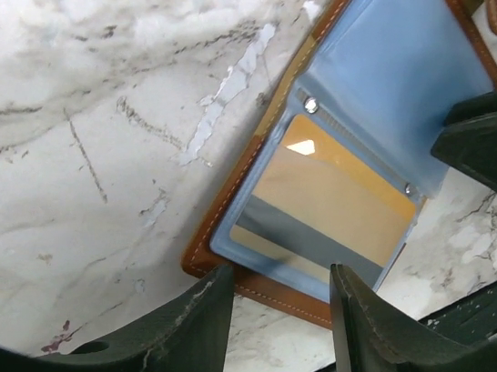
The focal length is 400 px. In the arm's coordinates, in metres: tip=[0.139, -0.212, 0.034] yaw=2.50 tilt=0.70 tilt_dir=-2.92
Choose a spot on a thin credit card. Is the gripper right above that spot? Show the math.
Thin credit card: at (326, 216)
Spot straight below the gripper: (268, 259)
Offset right in the picture: about 0.027 m
Offset up in the picture: about 0.014 m
Picture right, in the arm's axes = (cos(yaw), sin(yaw)) = (cos(2.50), sin(2.50)) = (-0.801, 0.598)
Picture up, in the arm's axes = (-sin(yaw), cos(yaw)) = (-0.598, -0.801)
Move = offset right * picture right + offset up * picture up = 0.027 * (-0.801, 0.598) + 0.014 * (-0.598, -0.801) = (-0.030, 0.005) m
New position = tip + move = (0.139, -0.212) + (-0.030, 0.005) = (0.109, -0.207) m
Distance to move = sqrt((-0.030)^2 + 0.005^2) = 0.030 m
Lined up (within 0.02 m)? 0.030 >= 0.02, so no
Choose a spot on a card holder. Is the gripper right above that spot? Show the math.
Card holder: at (334, 179)
Spot straight below the gripper: (268, 259)
Offset right in the picture: about 0.031 m
Offset up in the picture: about 0.029 m
Picture right, in the arm's axes = (cos(yaw), sin(yaw)) = (cos(2.50), sin(2.50)) = (-0.801, 0.598)
Picture up, in the arm's axes = (-sin(yaw), cos(yaw)) = (-0.598, -0.801)
Move = offset right * picture right + offset up * picture up = 0.031 * (-0.801, 0.598) + 0.029 * (-0.598, -0.801) = (-0.042, -0.005) m
New position = tip + move = (0.139, -0.212) + (-0.042, -0.005) = (0.097, -0.217) m
Distance to move = sqrt((-0.042)^2 + (-0.005)^2) = 0.042 m
Lined up (within 0.02 m)? 0.042 >= 0.02, so no
